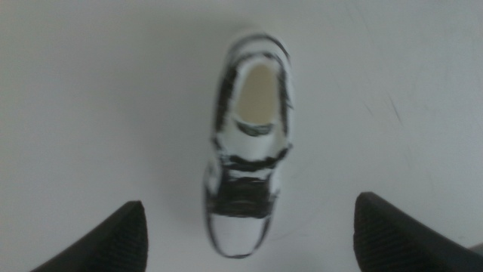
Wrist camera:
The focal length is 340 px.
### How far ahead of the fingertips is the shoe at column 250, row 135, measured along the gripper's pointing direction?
100 millimeters.

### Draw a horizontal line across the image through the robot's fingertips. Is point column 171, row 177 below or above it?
Above.

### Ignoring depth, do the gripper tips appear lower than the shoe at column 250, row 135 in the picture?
Yes.

